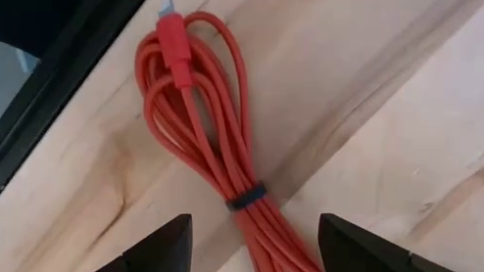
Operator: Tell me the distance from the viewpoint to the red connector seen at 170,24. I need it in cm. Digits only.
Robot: 10.0
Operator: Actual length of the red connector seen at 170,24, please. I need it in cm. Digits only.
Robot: 2.4
